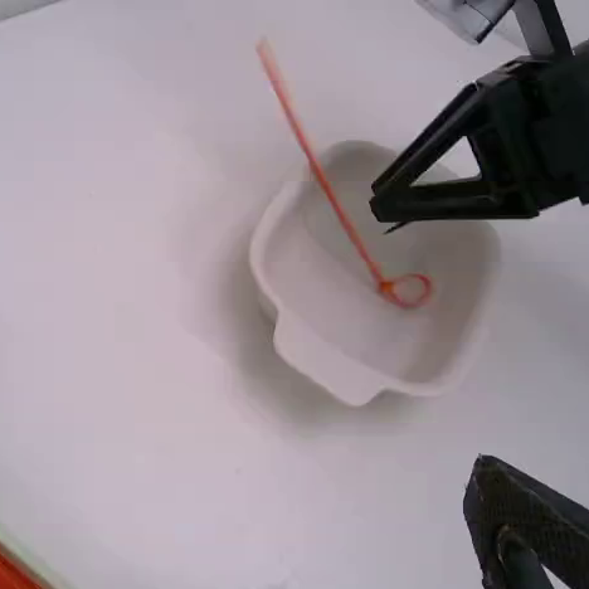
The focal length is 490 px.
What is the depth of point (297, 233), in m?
0.346
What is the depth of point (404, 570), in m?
0.239
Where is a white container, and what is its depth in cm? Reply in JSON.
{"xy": [361, 346], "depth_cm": 30.7}
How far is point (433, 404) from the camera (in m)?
0.300
